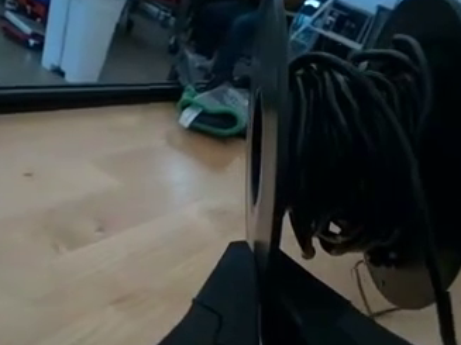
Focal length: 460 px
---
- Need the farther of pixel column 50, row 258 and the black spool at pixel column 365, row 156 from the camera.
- Pixel column 50, row 258.
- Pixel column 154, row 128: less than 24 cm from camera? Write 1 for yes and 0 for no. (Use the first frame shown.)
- 0
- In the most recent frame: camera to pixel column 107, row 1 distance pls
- Roughly 259.8 cm.
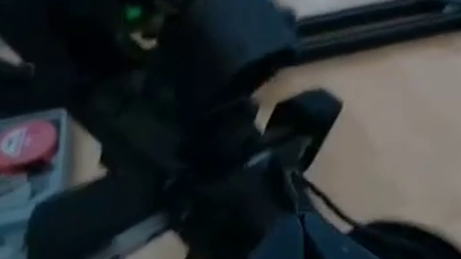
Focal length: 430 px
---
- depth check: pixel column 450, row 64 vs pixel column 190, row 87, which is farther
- Pixel column 450, row 64.
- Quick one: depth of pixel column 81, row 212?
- Roughly 14.5 cm.
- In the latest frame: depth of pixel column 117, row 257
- Roughly 15.6 cm.
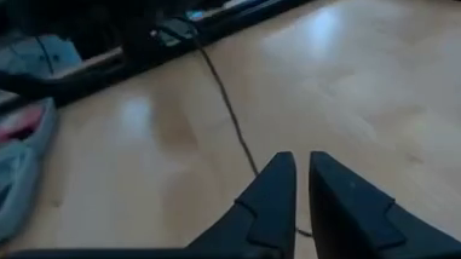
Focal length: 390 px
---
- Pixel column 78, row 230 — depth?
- Roughly 33.1 cm.
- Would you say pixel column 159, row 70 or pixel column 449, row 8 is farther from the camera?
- Pixel column 159, row 70.
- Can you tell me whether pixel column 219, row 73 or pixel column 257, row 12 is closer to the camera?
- Pixel column 219, row 73.
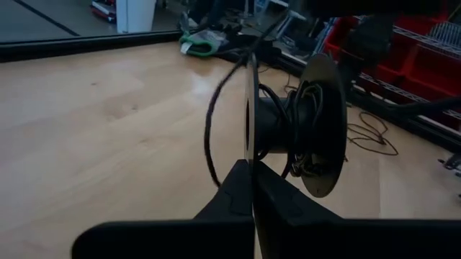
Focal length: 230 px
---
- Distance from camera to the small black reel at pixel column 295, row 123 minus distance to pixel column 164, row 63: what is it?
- Roughly -29.9 cm.
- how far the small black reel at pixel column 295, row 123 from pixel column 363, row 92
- Roughly 51.6 cm.
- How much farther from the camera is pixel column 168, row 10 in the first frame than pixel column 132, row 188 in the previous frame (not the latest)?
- 373.0 cm.
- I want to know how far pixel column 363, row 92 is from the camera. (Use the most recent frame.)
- Roughly 54.2 cm.
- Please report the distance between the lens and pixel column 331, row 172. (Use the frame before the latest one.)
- Roughly 9.0 cm.
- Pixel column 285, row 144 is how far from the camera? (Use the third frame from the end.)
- Roughly 22.5 cm.
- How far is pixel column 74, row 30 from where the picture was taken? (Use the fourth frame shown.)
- Roughly 236.2 cm.
